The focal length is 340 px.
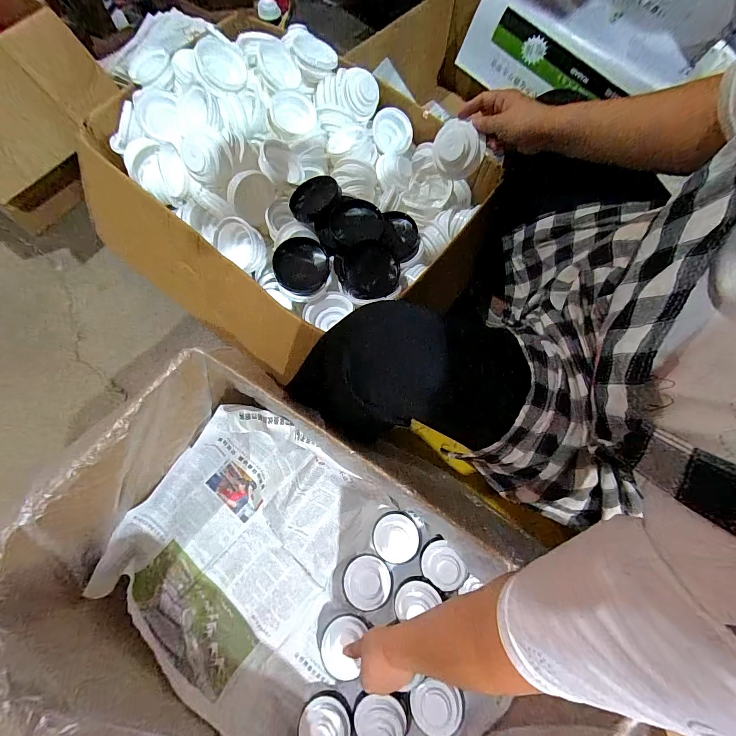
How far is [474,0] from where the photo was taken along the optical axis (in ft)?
3.006

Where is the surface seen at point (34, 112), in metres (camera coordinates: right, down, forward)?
(-0.721, -0.552, 0.742)

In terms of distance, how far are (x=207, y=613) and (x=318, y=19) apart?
8.170 feet

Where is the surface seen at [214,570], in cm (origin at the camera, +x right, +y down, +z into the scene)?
(-27.4, 36.2, 61.3)

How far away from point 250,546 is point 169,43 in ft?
4.312

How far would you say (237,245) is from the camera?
579 millimetres

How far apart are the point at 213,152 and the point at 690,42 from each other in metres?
1.056

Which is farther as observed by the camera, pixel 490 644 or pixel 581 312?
pixel 581 312

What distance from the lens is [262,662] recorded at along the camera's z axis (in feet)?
1.872

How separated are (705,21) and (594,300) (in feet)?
2.862

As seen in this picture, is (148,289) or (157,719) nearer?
(157,719)

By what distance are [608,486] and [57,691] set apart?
64.7 centimetres

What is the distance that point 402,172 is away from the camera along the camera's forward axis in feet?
2.128

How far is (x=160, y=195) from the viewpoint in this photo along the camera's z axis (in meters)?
0.582

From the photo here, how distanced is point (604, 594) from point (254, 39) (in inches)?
36.09

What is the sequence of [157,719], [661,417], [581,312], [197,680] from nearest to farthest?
1. [661,417]
2. [581,312]
3. [157,719]
4. [197,680]

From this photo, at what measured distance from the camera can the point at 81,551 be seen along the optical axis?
1.591 feet

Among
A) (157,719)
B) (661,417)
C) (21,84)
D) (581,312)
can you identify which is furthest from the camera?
(21,84)

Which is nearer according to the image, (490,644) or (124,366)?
(490,644)

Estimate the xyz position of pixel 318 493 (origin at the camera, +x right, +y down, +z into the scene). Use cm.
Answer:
(-9.0, 22.8, 62.4)

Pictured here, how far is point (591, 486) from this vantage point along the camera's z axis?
0.360m

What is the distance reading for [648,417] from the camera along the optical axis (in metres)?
0.226

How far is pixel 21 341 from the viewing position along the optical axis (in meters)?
0.848
